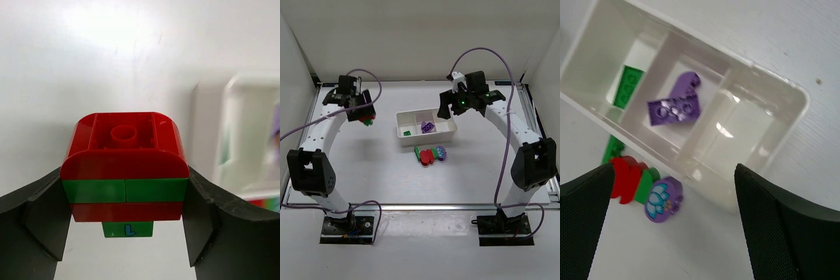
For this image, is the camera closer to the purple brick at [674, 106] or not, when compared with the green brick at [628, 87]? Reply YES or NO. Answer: YES
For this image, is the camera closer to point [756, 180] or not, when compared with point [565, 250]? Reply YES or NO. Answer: NO
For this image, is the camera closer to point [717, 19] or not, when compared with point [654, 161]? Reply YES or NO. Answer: NO
